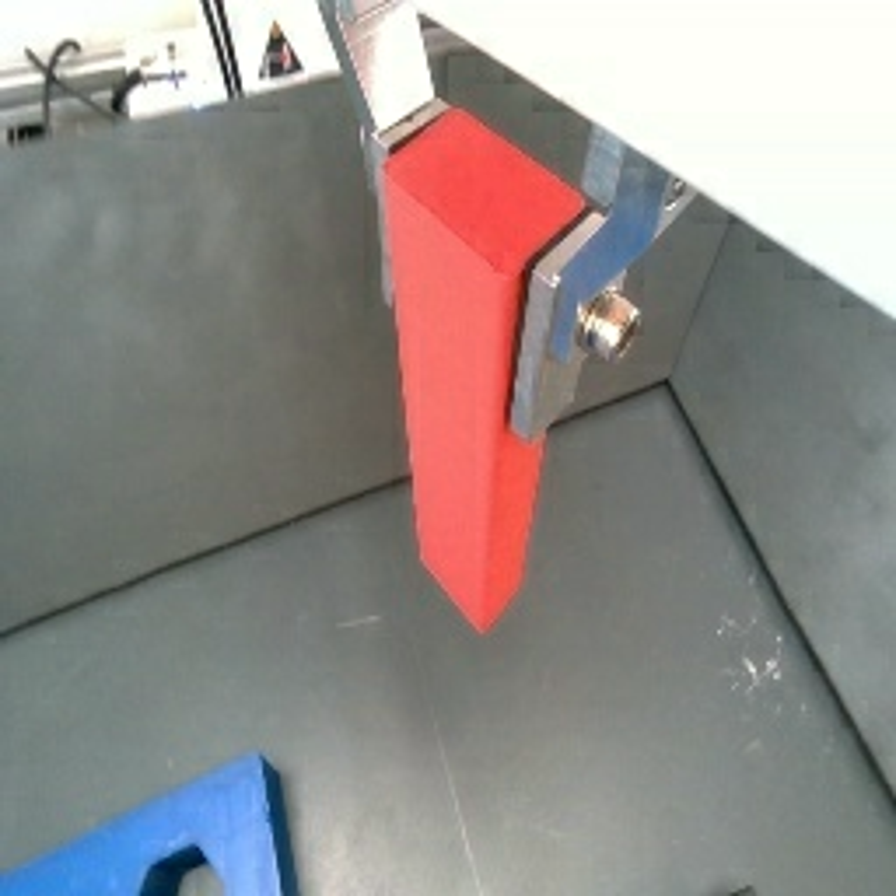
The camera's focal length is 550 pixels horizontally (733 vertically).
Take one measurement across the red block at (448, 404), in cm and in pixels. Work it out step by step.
Real span ≈ 14.9 cm
Opposite edges: (423, 562), (493, 133)
Span in pixels = √((493 − 423)² + (562 − 133)²) = 435 px
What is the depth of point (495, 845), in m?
0.314
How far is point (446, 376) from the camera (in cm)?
15.1
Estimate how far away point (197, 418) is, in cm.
35.7
